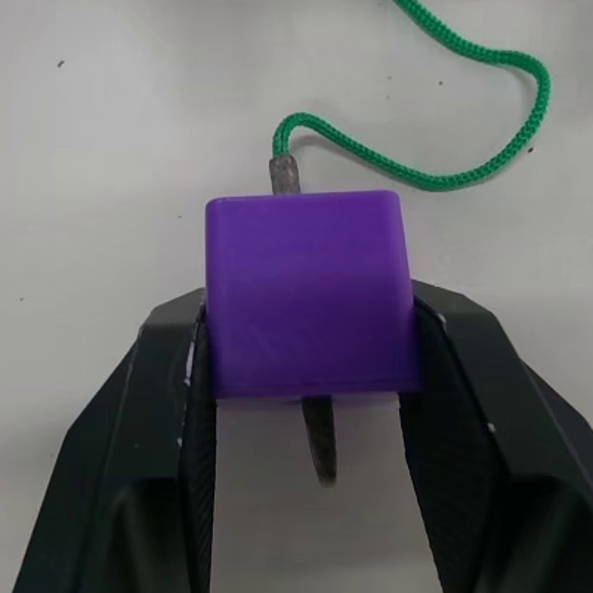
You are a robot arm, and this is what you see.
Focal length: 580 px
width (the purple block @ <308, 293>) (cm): 2.9
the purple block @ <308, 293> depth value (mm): 81
